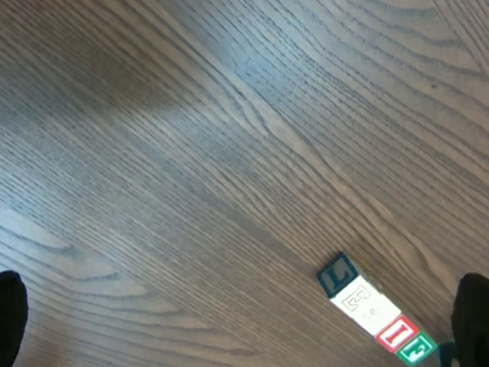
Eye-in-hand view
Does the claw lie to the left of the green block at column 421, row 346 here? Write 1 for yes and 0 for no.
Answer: 1
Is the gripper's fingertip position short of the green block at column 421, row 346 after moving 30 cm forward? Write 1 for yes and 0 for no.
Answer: 0
